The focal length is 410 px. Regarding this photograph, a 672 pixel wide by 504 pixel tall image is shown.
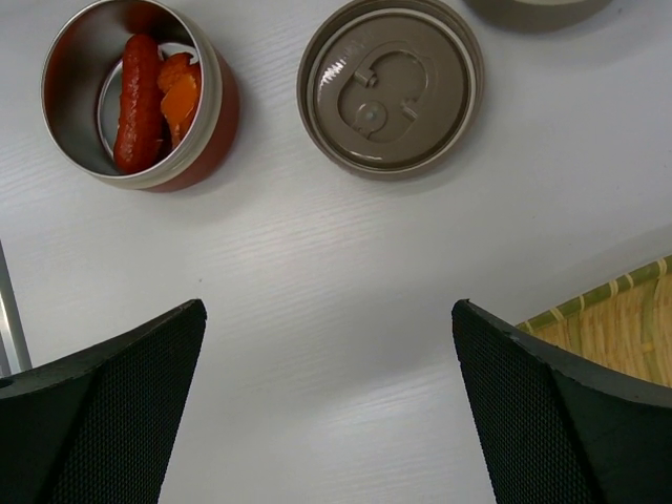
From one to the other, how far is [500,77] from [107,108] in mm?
270

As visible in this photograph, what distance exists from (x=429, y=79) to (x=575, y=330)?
0.573ft

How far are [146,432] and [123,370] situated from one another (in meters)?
0.022

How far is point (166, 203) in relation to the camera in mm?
298

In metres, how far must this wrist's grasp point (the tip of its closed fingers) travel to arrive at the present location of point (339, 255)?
0.131

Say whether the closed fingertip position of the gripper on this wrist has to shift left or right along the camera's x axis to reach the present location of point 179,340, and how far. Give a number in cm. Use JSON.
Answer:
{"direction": "left", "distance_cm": 4.4}

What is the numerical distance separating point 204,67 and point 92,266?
17.4cm

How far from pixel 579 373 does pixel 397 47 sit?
23.9 cm

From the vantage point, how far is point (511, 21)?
0.245 metres

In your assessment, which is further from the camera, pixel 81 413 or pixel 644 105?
pixel 644 105

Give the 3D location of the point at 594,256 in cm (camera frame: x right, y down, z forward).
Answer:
(16.0, 0.1, 25.2)

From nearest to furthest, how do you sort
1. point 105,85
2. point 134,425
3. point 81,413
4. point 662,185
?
point 81,413, point 134,425, point 662,185, point 105,85

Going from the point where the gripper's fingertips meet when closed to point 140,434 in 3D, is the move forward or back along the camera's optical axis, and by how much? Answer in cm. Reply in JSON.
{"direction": "back", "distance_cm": 4.8}

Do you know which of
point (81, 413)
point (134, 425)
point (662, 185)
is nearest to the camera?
point (81, 413)

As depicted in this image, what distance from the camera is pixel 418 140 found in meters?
0.261

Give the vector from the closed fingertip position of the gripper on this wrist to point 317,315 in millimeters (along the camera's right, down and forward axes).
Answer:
(-9, 21, 132)

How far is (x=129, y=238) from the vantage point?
30.3cm

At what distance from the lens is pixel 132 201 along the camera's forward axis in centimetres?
30.3

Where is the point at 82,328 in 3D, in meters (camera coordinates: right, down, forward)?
(-0.193, 0.055, 0.310)

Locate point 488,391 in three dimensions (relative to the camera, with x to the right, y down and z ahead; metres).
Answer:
(0.044, 0.039, 0.118)

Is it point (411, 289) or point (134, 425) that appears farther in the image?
point (411, 289)

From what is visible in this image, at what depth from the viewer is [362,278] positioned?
27.6cm

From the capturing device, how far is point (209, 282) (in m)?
0.293

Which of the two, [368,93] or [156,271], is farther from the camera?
[156,271]

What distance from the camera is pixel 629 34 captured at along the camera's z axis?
24.8 centimetres

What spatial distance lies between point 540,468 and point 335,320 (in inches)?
7.71

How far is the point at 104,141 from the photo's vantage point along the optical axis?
0.290 m
